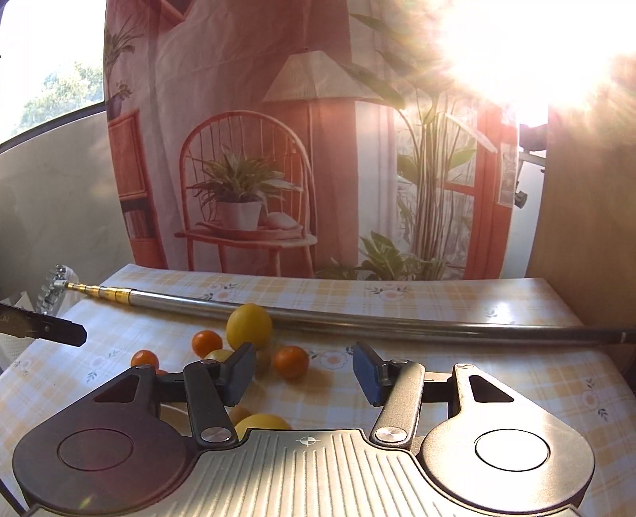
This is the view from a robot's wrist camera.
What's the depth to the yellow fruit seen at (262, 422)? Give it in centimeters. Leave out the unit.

20.5

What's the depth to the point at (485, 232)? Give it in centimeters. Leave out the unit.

61.3

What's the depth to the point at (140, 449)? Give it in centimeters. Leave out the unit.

4.6

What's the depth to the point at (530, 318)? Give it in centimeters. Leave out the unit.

34.7

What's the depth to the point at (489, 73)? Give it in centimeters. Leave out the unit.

44.1

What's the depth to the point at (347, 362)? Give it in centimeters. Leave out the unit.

32.8

